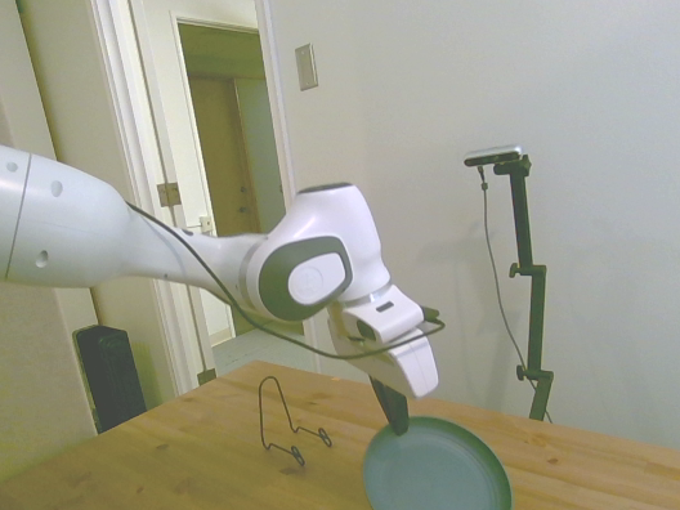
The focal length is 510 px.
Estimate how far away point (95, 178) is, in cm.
43.3
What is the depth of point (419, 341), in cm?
56.9
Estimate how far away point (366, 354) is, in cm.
64.9
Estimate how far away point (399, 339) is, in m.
0.570
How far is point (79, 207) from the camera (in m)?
0.403
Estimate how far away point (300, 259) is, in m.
0.517
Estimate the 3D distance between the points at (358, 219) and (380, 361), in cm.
17.5
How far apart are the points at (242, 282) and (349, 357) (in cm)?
22.1
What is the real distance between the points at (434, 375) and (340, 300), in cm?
13.9
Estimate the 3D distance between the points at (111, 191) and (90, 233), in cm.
4.9
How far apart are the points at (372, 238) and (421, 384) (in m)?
0.175
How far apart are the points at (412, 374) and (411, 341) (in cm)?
3.6
